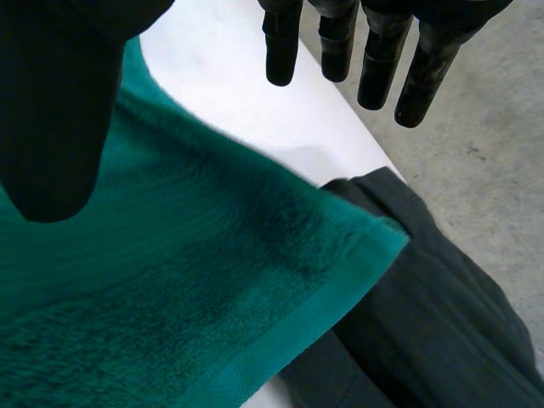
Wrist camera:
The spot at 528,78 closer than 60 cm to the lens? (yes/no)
yes
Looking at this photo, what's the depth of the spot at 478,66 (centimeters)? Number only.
47
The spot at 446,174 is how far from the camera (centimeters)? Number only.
53
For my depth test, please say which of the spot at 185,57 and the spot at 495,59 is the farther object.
spot at 495,59
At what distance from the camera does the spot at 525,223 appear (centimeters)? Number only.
49
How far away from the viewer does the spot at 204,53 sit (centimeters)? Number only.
31
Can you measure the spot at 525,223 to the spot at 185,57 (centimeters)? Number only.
52
